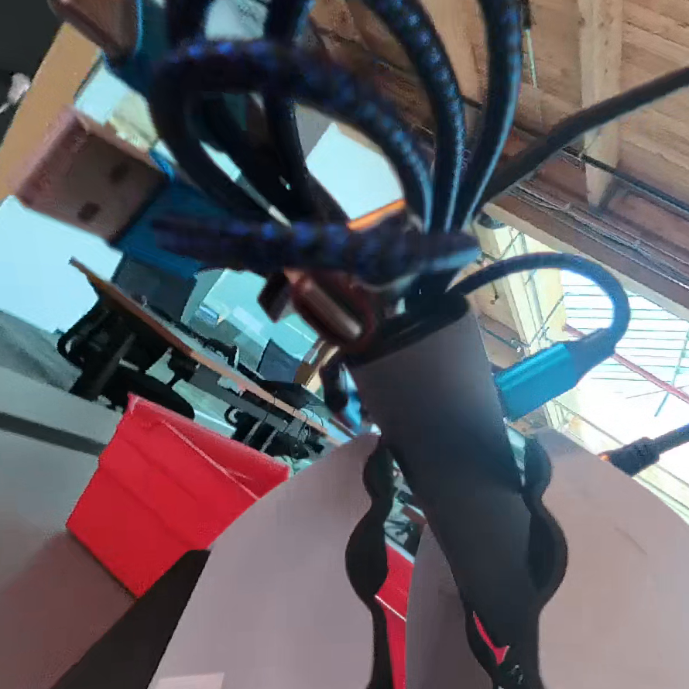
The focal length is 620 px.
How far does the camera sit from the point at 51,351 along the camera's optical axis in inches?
198.79

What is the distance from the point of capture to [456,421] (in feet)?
0.38

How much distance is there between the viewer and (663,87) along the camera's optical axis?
18.9cm

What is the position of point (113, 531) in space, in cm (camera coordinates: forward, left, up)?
(42.9, 14.7, -13.0)

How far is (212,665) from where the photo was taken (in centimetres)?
7.7

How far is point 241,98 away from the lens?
10.1 cm

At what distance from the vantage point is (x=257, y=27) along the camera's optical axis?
556.5 centimetres

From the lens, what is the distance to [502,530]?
122 millimetres

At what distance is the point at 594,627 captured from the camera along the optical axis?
0.07 metres

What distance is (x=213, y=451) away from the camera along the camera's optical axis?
0.53 meters
